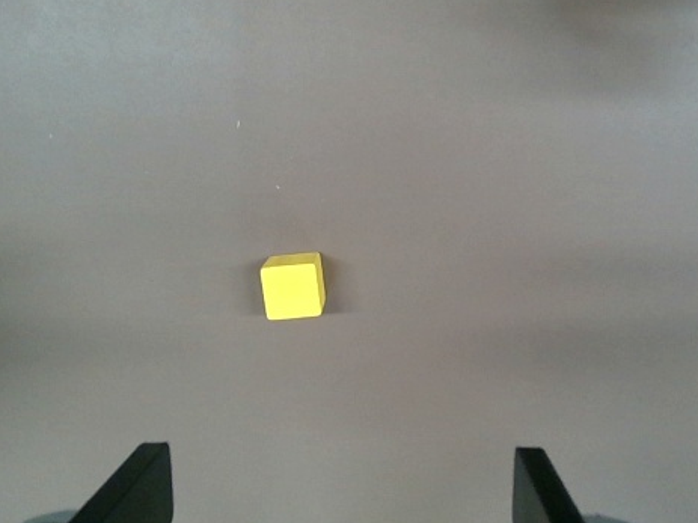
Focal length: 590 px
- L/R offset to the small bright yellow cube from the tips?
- left 67 millimeters
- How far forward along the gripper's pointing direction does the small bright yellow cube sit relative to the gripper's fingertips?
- 357 millimeters
